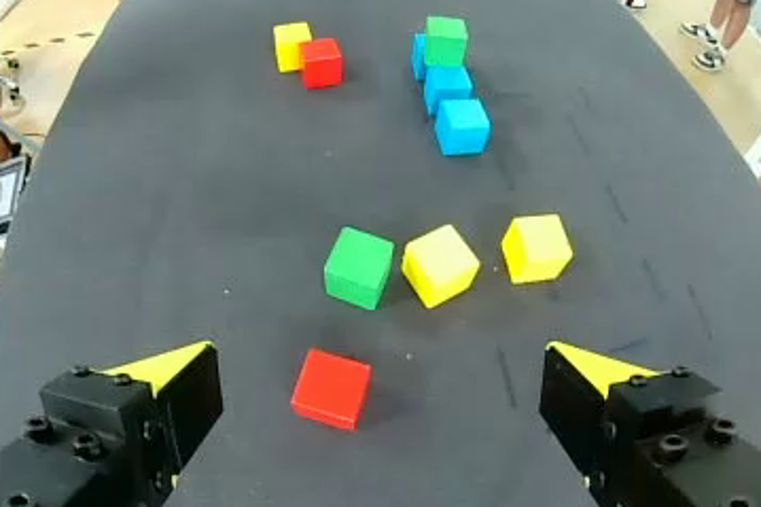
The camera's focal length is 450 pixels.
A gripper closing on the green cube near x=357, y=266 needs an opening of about 1.3 inches.
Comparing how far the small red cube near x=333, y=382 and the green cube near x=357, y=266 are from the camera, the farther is the green cube.
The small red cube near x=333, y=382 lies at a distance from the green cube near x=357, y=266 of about 2.5 inches.
